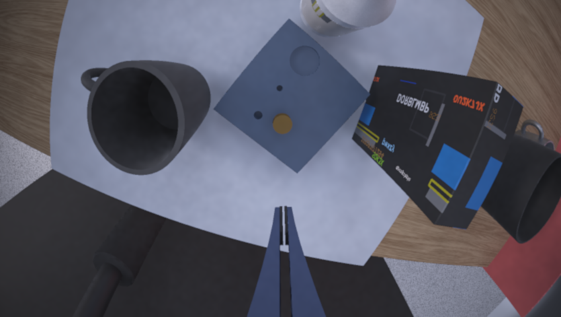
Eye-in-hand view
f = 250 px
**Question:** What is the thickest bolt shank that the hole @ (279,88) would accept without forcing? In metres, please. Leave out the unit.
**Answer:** 0.006

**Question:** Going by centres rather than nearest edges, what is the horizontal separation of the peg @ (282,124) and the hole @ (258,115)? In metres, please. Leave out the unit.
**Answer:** 0.025

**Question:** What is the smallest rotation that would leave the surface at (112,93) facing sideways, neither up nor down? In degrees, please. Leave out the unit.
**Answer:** 1

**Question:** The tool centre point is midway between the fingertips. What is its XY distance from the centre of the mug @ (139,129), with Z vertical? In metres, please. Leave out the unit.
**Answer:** 0.119

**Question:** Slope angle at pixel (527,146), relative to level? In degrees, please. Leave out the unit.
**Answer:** 88

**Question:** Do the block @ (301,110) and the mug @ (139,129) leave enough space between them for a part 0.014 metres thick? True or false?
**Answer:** False

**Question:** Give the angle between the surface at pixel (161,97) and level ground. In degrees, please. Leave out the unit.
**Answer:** 0

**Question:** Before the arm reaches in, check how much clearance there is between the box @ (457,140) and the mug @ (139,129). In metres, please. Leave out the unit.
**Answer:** 0.167

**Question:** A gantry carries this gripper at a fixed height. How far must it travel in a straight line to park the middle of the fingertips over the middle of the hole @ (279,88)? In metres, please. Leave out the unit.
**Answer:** 0.052

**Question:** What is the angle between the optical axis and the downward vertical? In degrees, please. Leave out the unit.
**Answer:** 22

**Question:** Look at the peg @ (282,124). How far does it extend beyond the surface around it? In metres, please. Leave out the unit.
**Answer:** 0.010

